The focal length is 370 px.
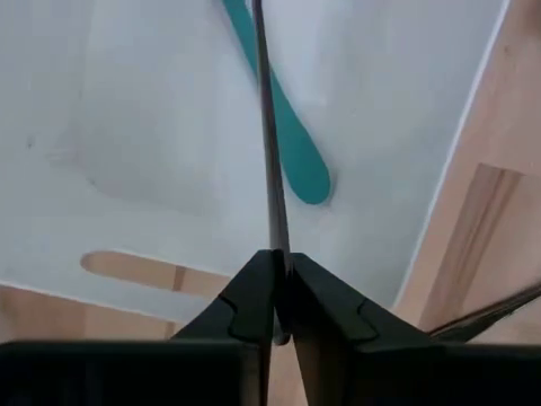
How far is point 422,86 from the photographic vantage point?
170 millimetres

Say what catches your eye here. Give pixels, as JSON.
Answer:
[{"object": "thin metal handle", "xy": [268, 169]}, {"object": "teal spoon", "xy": [284, 128]}]

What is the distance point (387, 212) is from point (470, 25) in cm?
9.0

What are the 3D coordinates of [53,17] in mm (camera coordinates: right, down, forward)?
(-81, -69, 131)

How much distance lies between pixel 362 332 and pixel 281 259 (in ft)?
0.130

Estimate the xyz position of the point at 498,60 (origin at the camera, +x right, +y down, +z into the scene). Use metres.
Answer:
(0.102, -0.064, 0.169)

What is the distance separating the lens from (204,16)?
0.156 metres

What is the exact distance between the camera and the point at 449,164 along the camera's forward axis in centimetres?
18.0

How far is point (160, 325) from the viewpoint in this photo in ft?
0.642

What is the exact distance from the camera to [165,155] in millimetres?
170

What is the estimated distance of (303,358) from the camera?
0.087m

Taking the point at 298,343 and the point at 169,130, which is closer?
the point at 298,343

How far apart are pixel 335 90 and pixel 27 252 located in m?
0.137

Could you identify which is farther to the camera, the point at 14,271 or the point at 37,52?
the point at 37,52

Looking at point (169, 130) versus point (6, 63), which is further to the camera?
point (169, 130)

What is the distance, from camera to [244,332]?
2.39 inches

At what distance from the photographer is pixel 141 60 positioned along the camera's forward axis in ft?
0.521

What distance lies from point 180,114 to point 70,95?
0.047 m
